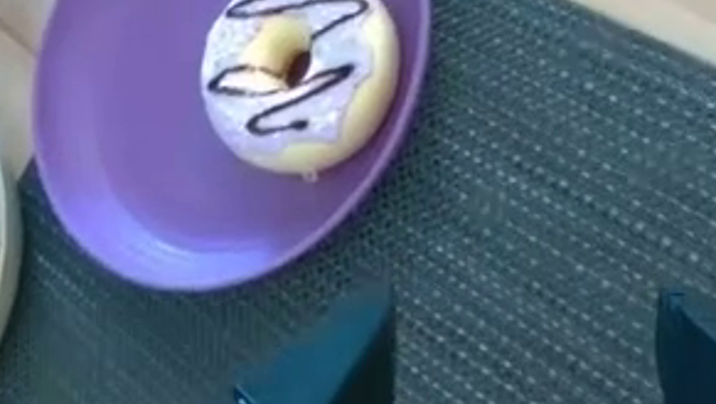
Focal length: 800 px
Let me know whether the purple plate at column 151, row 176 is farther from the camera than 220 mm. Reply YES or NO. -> YES
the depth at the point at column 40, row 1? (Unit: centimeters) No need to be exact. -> approximately 44 cm
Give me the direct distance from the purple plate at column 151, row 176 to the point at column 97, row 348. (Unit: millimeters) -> approximately 80 mm
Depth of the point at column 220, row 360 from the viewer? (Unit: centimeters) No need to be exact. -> approximately 34 cm
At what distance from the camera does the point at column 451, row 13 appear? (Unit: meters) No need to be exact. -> approximately 0.32 m
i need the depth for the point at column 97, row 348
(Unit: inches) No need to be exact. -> approximately 15 in
